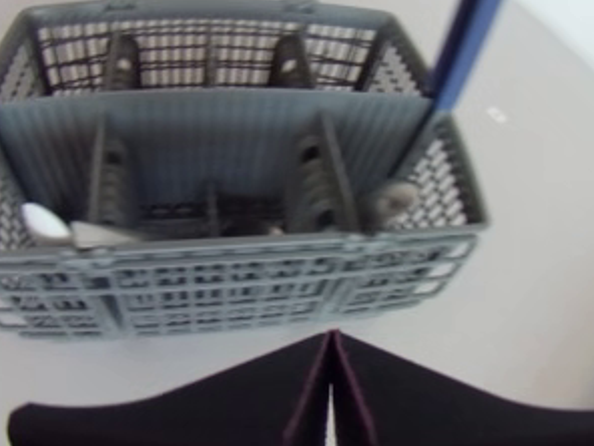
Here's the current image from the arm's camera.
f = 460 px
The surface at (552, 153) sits forty centimetres from the camera.
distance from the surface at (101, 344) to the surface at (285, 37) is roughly twenty centimetres
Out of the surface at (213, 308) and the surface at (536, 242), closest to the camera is the surface at (213, 308).
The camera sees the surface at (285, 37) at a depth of twenty-five centimetres.
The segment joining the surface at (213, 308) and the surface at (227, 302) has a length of one centimetre.
